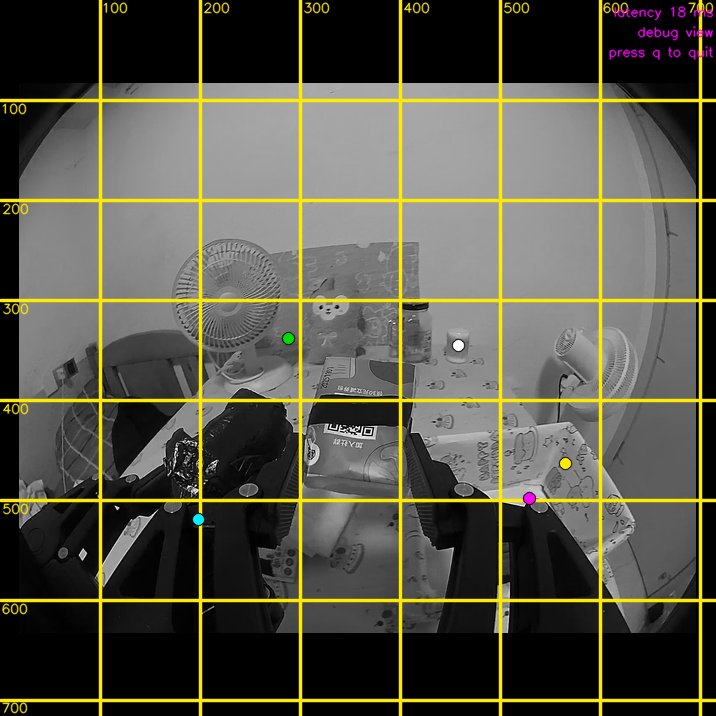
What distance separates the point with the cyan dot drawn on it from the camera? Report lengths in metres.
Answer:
approx. 0.063 m
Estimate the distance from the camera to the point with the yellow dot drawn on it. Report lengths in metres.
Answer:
approx. 0.200 m
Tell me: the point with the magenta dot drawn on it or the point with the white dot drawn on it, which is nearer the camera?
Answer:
the point with the magenta dot drawn on it
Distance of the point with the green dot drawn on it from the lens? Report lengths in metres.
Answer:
approx. 0.723 m
